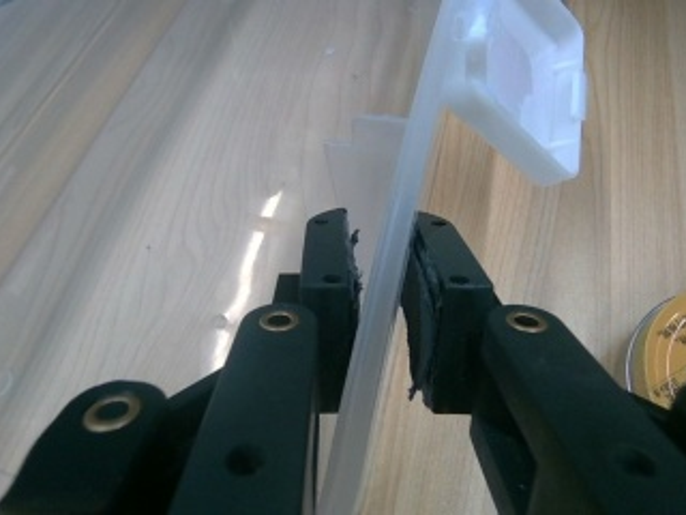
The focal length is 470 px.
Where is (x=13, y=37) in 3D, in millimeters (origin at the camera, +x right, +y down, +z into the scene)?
(-213, -142, 299)

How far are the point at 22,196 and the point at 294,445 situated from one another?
240 millimetres

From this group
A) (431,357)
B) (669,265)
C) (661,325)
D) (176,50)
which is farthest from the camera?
(176,50)

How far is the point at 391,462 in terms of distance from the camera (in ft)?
0.50

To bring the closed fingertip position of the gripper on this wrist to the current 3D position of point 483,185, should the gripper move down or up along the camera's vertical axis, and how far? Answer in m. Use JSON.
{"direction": "up", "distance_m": 0.033}

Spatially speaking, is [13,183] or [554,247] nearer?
[554,247]

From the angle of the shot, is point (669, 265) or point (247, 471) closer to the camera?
point (247, 471)

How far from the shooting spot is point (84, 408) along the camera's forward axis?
0.06 m

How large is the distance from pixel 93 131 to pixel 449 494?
241mm

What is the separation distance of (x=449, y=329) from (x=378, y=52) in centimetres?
21.3

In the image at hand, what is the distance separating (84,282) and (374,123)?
0.494ft

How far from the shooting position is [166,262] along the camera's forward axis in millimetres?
201

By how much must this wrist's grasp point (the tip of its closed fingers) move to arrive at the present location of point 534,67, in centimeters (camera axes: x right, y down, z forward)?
(5.3, -6.5, 4.1)

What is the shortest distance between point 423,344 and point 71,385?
15.5 centimetres

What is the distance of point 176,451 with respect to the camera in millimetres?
63

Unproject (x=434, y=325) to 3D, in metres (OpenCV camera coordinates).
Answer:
(0.016, 0.012, 0.081)

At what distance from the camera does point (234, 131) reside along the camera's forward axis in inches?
9.26

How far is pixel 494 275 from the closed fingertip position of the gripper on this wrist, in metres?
0.09

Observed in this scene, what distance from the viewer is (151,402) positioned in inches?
2.40

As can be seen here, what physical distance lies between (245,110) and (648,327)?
20.1 centimetres

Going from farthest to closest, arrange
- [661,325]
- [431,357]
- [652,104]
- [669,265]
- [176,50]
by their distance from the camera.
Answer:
[176,50], [652,104], [669,265], [661,325], [431,357]

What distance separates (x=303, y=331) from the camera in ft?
0.24

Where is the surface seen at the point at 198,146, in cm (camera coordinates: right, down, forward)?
(-7.3, -5.5, 23.3)

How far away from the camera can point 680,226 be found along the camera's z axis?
0.600 ft

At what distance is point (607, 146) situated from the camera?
20.6 centimetres

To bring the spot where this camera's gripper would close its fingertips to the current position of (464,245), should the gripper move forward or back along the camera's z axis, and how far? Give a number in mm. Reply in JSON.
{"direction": "back", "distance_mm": 20}

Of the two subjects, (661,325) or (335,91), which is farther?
(335,91)
